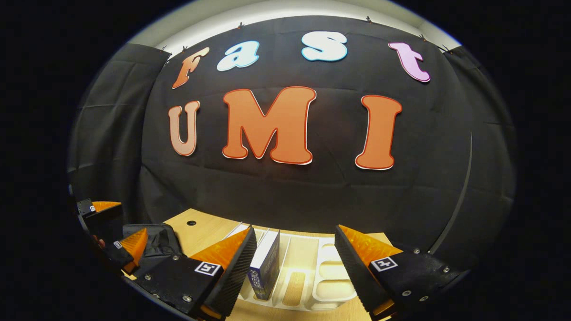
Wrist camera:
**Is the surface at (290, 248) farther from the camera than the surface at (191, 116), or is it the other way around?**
the surface at (191, 116)

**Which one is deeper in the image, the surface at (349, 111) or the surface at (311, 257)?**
the surface at (349, 111)

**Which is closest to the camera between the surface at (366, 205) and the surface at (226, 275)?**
the surface at (226, 275)

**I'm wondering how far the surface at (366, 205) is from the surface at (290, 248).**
approx. 35.9 centimetres

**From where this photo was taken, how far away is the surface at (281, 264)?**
approx. 39.0 centimetres

